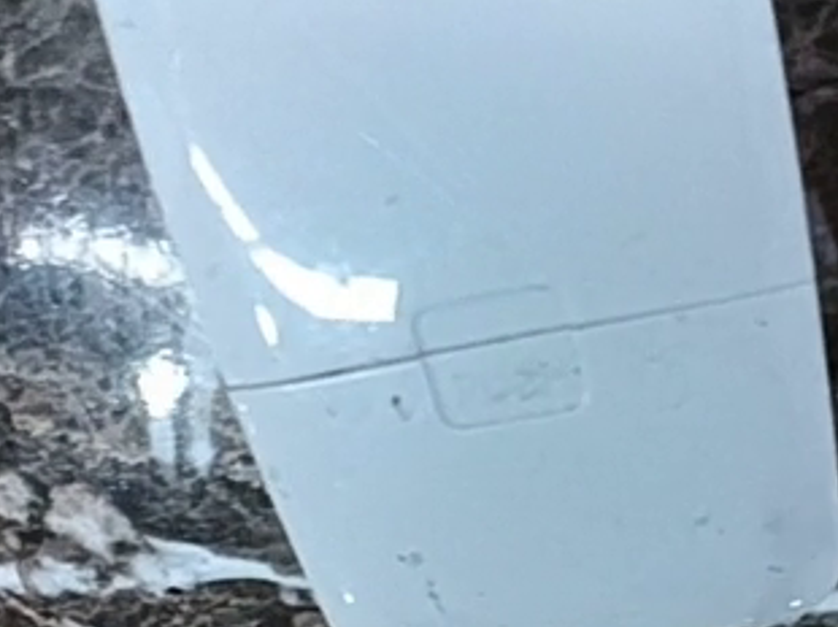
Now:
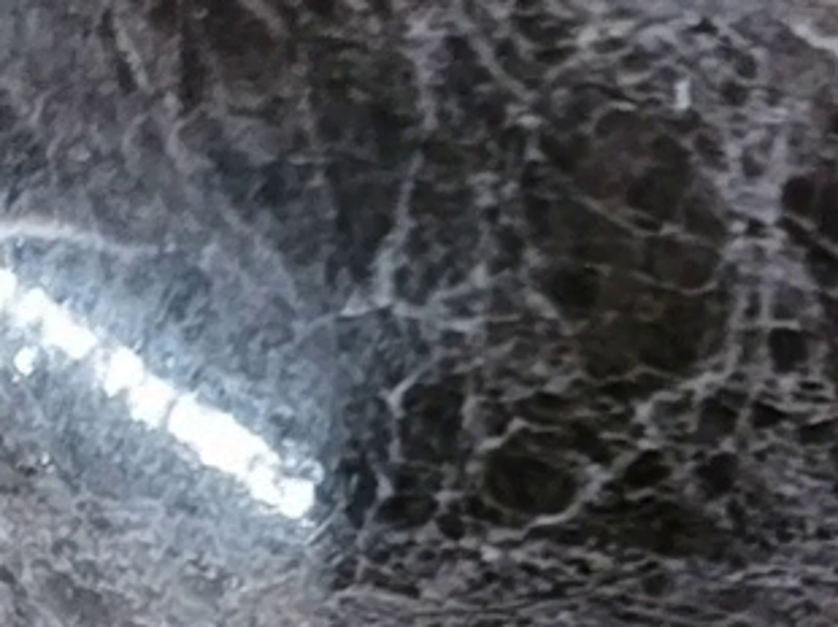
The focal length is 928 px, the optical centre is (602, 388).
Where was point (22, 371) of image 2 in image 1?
out of view
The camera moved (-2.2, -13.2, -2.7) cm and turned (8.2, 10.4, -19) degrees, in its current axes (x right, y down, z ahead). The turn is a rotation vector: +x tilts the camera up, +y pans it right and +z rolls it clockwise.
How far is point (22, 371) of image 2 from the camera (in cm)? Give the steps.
Match in image 1: out of view, so can't triangulate
Estimated depth: about 7.9 cm
